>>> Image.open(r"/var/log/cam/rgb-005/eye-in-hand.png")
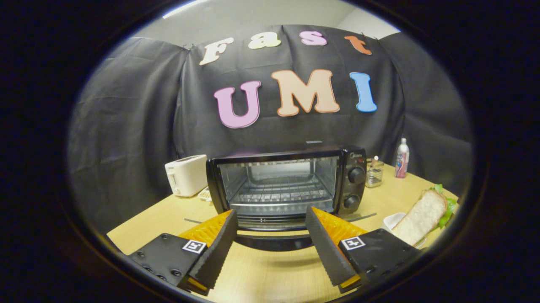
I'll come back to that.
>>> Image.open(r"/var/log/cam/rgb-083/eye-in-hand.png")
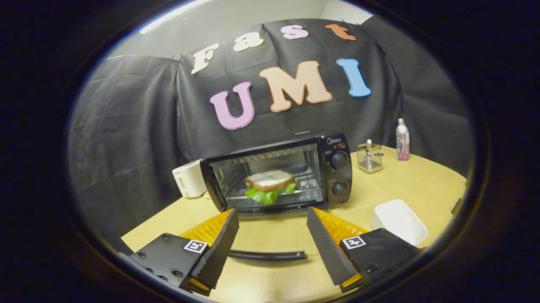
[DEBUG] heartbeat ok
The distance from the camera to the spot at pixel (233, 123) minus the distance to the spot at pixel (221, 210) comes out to forty-seven centimetres.
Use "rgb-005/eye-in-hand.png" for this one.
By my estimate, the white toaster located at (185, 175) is forty-nine centimetres from the camera.
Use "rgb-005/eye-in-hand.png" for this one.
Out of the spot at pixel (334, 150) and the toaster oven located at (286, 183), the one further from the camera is the toaster oven located at (286, 183).
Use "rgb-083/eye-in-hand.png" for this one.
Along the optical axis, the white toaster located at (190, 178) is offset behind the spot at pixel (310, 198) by twenty-three centimetres.
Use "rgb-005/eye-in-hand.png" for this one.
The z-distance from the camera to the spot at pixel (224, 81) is seventy-two centimetres.
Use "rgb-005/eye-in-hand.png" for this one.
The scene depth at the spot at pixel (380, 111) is sixty-two centimetres.
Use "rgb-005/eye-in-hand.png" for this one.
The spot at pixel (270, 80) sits sixty-seven centimetres from the camera.
